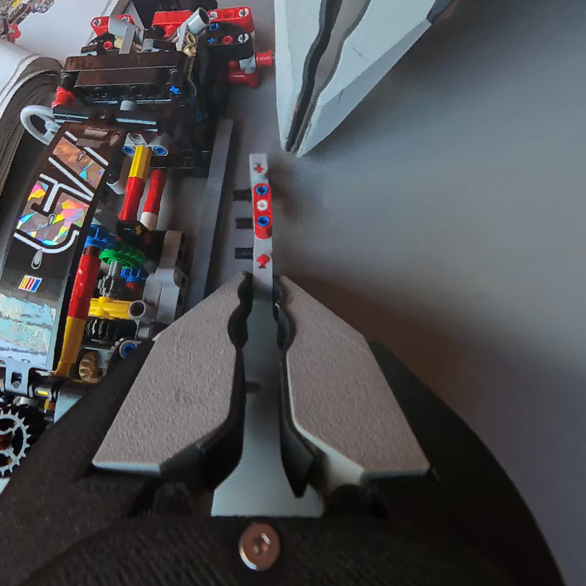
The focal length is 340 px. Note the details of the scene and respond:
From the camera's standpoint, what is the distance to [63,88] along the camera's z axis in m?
0.135

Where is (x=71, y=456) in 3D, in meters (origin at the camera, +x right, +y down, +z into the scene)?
(-0.043, 0.032, 0.060)

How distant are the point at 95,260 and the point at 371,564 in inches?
4.88

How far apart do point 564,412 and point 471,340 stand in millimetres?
39

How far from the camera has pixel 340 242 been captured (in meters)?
0.161

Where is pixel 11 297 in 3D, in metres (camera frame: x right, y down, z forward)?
(-0.086, 0.002, 0.095)

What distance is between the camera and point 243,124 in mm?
185

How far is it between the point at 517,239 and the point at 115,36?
0.211 metres

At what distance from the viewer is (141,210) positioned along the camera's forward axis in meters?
0.175

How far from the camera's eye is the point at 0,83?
0.176m

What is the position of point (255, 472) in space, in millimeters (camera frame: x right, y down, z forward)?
(-16, 74, 134)

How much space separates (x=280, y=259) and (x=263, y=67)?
4.54 inches

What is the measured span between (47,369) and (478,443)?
0.367 feet

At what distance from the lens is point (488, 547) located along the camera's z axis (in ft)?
0.178

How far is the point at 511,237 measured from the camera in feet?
0.506

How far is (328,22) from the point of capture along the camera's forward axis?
0.138 metres

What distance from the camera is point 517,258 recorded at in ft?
0.496
